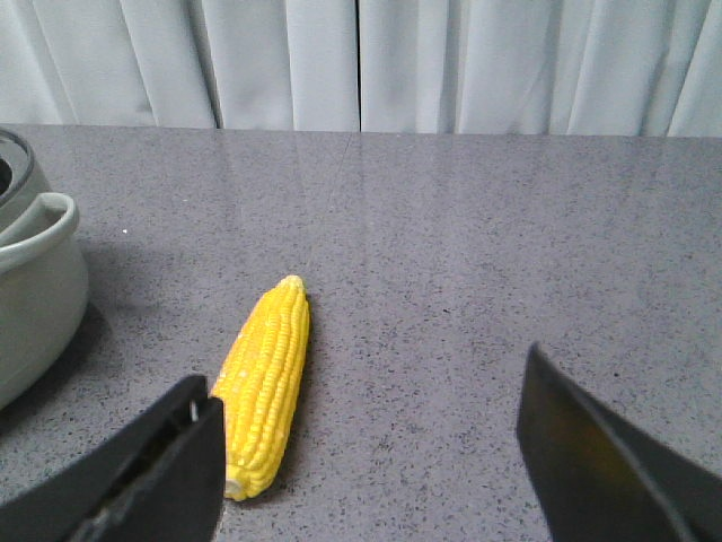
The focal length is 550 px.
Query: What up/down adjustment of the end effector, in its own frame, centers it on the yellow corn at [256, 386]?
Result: down 0.111 m
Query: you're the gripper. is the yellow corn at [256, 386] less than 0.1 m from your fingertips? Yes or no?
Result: no
